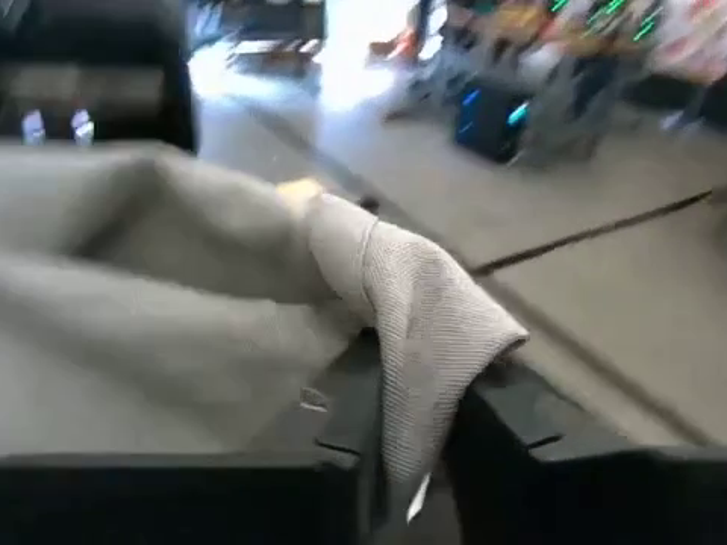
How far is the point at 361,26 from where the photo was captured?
16.245ft

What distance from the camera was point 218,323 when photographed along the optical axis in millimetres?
126

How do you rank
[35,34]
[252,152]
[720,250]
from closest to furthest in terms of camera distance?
[35,34], [720,250], [252,152]

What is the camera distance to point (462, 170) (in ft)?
11.313

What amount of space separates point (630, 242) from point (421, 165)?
1454mm

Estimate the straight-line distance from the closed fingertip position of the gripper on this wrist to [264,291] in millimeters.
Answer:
52

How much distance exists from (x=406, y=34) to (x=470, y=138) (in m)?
2.011

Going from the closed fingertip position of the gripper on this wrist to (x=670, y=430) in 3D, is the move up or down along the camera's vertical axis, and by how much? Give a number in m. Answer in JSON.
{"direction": "down", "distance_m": 0.513}

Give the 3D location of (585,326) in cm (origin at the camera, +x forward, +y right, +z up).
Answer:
(207.3, 94.6, -22.8)

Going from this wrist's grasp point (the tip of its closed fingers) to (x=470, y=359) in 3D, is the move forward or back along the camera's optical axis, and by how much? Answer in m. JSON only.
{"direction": "back", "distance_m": 0.025}

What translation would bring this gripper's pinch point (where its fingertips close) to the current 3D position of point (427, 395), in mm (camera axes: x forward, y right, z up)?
(-22, 0, -4)

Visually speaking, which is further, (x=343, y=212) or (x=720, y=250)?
(x=720, y=250)

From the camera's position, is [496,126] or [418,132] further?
[418,132]

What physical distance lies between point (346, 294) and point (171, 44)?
9.9 cm

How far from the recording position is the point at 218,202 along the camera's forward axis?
0.461ft

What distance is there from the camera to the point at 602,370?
1.847 m

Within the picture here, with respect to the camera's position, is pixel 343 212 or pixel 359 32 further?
pixel 359 32

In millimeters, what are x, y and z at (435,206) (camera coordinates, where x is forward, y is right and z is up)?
(2949, 433, 398)

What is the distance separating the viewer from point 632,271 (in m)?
2.458

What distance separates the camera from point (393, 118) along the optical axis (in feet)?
14.199

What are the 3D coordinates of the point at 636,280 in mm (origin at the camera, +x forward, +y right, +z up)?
(2394, 1351, -40)

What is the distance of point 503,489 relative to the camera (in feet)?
0.227

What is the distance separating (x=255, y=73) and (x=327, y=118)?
1.386 metres

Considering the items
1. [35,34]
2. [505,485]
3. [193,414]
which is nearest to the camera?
[505,485]

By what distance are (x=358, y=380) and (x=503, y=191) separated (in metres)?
3.294

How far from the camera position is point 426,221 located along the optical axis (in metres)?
2.794

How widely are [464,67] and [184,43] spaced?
398.5cm
